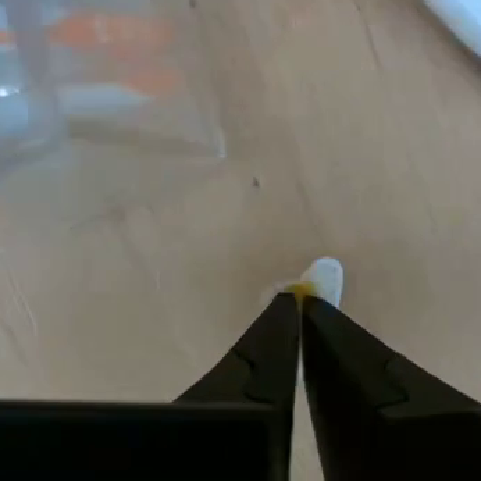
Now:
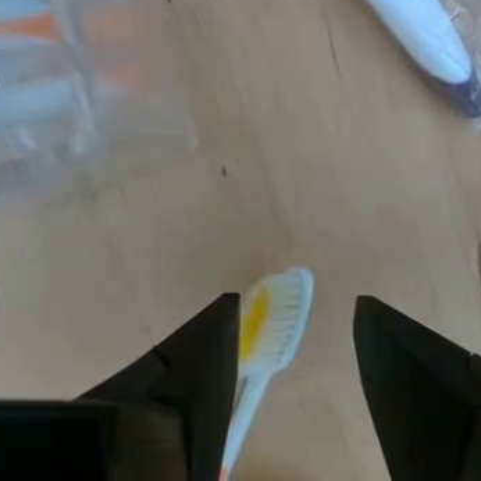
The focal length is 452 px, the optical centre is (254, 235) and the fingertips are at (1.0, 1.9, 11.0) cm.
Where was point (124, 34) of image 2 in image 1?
[147, 38]
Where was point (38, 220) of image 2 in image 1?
[66, 240]
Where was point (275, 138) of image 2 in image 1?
[312, 143]
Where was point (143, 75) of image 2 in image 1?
[166, 81]
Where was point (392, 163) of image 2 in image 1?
[445, 165]
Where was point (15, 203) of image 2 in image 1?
[44, 222]
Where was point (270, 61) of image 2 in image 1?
[302, 60]
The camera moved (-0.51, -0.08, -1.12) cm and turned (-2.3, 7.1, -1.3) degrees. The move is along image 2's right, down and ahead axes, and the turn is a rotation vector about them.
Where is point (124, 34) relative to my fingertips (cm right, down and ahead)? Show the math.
Same point in image 1: (147, 38)
Lens distortion: small
Corrected for the turn = (147, 38) rotated by (2.3, -7.1, 1.3) degrees = (88, 5)
Disparity in x = 88 − 124 = -36 px
Pixels from centre = 88 − 254 = -166 px
Depth = (focal length × move right − pixels from centre × move ahead) / disparity = (452 × (-0.51) − (-166) × (-1.12)) / (-36) = (-230.52 − 185.92) / (-36) = -416.44 / (-36) = 11.6 cm
Right of the camera = (x − centre x) × depth / focal length = (124 − 254) × 11.6 / 452 = -3.3 cm
Down from the camera = (y − centre y) × depth / focal length = (34 − 235) × 11.6 / 452 = -5.2 cm
From the fingertips = (right, down, depth) − fingertips = (-3.3, -5.2, 11.6) − (1.0, 1.9, 11.0) = (-4.3, -7.1, 0.6) cm
Between the fingers? no
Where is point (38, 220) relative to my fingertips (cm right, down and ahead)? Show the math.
Same point in image 1: (66, 240)
Lens distortion: small
Corrected for the turn = (66, 240) rotated by (2.3, -7.1, 1.3) degrees = (-4, 216)
Disparity in x = -4 − 38 = -42 px
Pixels from centre = -4 − 254 = -258 px
Depth = (focal length × move right − pixels from centre × move ahead) / disparity = (452 × (-0.51) − (-258) × (-1.12)) / (-42) = (-230.52 − 288.96) / (-42) = -519.48 / (-42) = 12.4 cm
Right of the camera = (x − centre x) × depth / focal length = (38 − 254) × 12.4 / 452 = -5.9 cm
Down from the camera = (y − centre y) × depth / focal length = (220 − 235) × 12.4 / 452 = -0.4 cm
From the fingertips = (right, down, depth) − fingertips = (-5.9, -0.4, 12.4) − (1.0, 1.9, 11.0) = (-6.9, -2.3, 1.4) cm
Between the fingers? no
